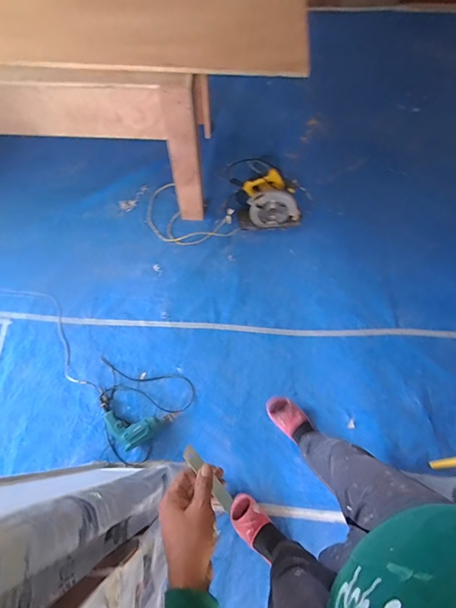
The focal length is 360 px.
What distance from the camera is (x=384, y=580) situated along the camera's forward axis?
288mm

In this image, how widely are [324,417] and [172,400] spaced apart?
604 millimetres

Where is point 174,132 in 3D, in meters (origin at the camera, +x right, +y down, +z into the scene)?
(-0.188, -0.609, 1.283)

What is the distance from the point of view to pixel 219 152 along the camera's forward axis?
2.081 m

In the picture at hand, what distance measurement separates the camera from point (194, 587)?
0.391 meters

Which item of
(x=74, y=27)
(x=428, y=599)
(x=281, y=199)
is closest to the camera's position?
(x=428, y=599)

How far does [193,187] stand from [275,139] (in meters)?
0.831

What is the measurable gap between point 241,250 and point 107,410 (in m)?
0.901

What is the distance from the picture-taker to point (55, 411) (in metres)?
1.423

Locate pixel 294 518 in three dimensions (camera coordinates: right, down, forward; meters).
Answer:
(0.240, 0.779, 1.315)

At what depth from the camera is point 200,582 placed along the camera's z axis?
398mm

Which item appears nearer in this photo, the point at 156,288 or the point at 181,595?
the point at 181,595

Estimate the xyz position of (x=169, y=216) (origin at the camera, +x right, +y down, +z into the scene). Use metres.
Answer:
(-0.283, -0.424, 1.750)

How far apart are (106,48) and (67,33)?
0.133 meters

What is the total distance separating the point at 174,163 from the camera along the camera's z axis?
1405 millimetres

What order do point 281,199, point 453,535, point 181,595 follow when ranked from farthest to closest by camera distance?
point 281,199 > point 181,595 > point 453,535

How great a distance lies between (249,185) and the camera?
166.3 centimetres

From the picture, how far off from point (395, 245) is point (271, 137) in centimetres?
92.1

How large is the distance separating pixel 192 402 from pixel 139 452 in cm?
26.9

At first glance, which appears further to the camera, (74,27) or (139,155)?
(139,155)

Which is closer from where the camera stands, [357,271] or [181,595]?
[181,595]

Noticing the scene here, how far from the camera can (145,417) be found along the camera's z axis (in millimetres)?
1397

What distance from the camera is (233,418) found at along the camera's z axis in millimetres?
1434
